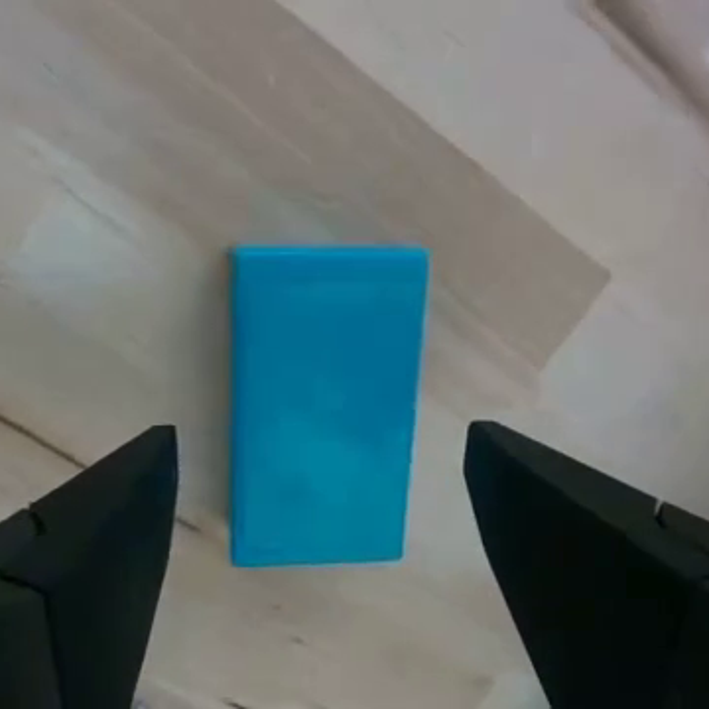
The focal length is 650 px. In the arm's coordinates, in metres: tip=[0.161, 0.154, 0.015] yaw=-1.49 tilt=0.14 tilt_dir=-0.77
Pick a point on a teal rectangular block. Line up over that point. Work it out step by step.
Teal rectangular block: at (327, 402)
Where the gripper would land: (326, 428)
Gap right in the image ≈ 0.000 m
Gap up in the image ≈ 0.005 m
Image right, in the arm's axes = (cos(yaw), sin(yaw)) = (cos(-1.49), sin(-1.49)) = (0.081, -0.997)
Image up, in the arm's axes = (-sin(yaw), cos(yaw)) = (0.997, 0.081)
Move = gap right · image right + gap up · image up = 0.000 · (0.081, -0.997) + 0.005 · (0.997, 0.081) = (0.005, 0.000) m
Goal = tip + move = (0.161, 0.154) + (0.005, 0.000) = (0.166, 0.154) m
Length of the move = √(0.005² + 0.000²) = 0.005 m
Lined up before moving (within 0.02 m)? 0.005 < 0.02, so yes
